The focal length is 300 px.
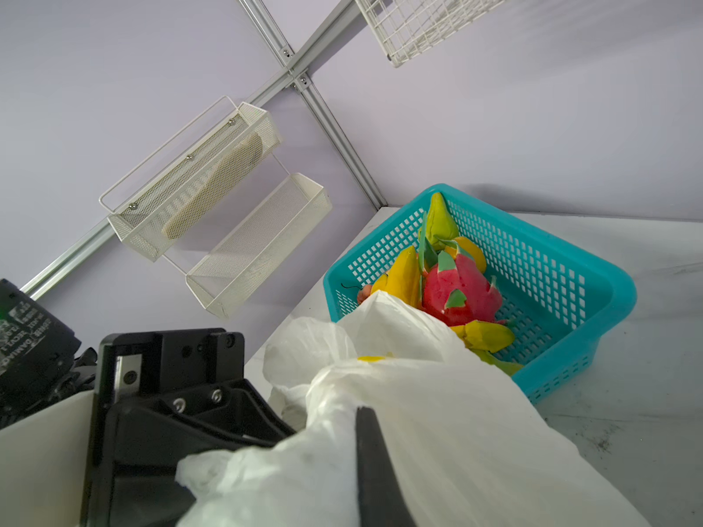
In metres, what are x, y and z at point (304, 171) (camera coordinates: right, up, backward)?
(-0.120, 0.223, -0.753)

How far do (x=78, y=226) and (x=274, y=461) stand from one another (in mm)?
707

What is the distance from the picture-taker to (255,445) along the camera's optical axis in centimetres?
12.5

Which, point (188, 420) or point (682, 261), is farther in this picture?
point (682, 261)

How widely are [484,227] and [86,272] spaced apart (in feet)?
2.367

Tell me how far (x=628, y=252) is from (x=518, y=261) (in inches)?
4.97

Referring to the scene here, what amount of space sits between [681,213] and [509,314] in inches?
8.82

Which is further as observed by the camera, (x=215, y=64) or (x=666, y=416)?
(x=215, y=64)

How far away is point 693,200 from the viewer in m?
0.330

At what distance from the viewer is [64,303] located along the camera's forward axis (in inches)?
22.35

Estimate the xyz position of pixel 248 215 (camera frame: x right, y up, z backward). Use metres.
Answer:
(-0.243, 0.107, -0.693)

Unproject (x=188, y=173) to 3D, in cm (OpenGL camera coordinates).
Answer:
(-33.9, 17.7, -61.0)

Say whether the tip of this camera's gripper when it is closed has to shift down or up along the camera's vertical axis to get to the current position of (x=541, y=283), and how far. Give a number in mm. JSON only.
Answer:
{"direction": "up", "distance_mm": 27}

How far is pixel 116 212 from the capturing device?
1.851 feet

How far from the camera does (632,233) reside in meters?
0.361

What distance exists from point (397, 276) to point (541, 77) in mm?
287

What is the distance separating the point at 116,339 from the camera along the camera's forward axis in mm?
143

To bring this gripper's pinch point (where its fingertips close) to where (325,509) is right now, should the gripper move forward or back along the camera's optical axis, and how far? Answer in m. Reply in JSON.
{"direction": "back", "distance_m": 0.036}

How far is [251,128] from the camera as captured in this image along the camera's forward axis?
1.748 feet

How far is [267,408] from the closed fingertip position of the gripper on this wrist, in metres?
0.075

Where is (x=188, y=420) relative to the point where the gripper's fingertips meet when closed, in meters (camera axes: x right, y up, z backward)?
(-0.070, -0.016, -0.035)

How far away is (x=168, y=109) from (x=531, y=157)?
0.675m

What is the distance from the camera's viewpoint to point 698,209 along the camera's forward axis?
0.331m

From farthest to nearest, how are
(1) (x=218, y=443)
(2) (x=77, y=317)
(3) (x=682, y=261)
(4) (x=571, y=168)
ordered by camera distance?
(2) (x=77, y=317), (4) (x=571, y=168), (3) (x=682, y=261), (1) (x=218, y=443)

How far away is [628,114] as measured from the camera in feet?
1.043

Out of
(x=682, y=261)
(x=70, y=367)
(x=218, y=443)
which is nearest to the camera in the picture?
(x=218, y=443)

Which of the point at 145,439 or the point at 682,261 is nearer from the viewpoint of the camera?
the point at 145,439
